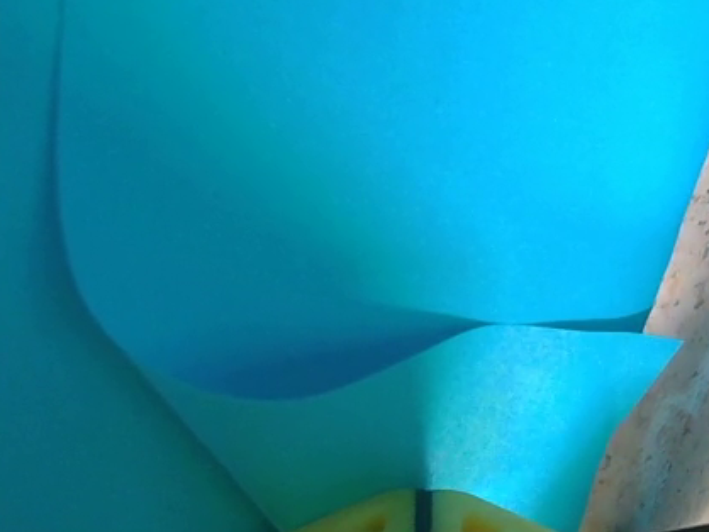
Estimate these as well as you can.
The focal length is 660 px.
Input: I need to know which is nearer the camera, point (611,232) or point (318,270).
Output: point (318,270)
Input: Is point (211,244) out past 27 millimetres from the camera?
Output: yes
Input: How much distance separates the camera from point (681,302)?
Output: approx. 120 millimetres
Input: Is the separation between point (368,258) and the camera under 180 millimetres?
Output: yes
